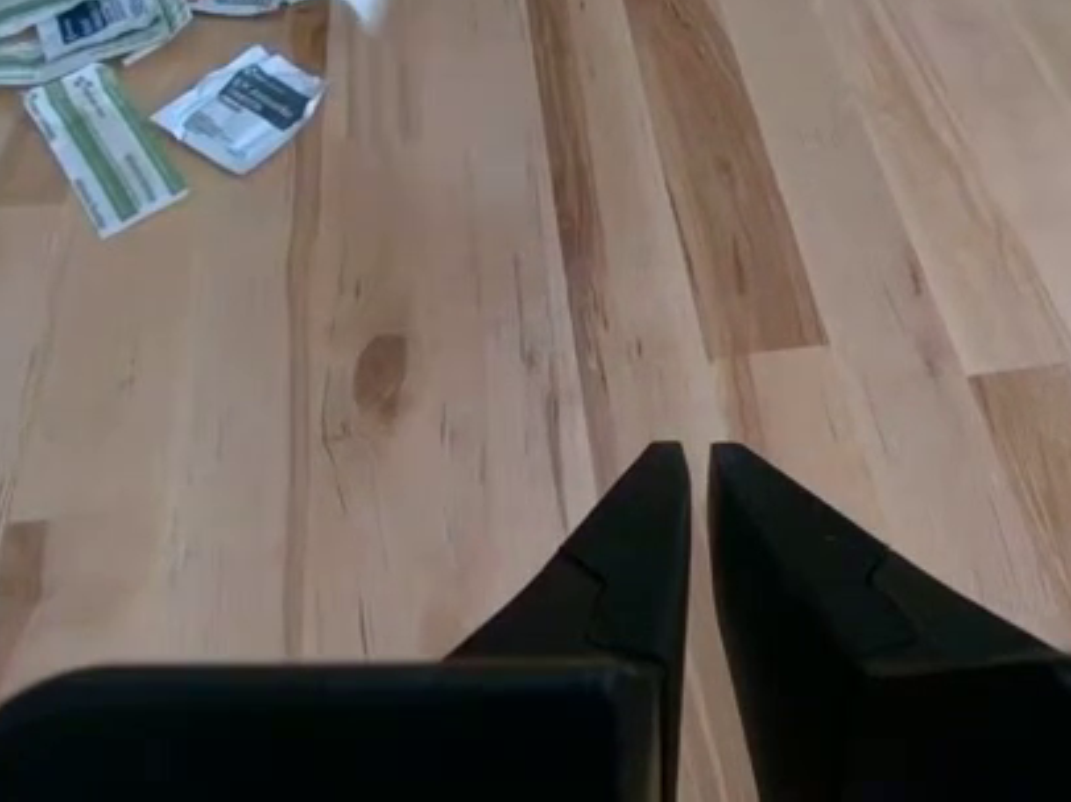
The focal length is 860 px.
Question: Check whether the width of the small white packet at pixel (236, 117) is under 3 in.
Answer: Yes

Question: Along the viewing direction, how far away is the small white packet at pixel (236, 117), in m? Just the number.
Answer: 0.338

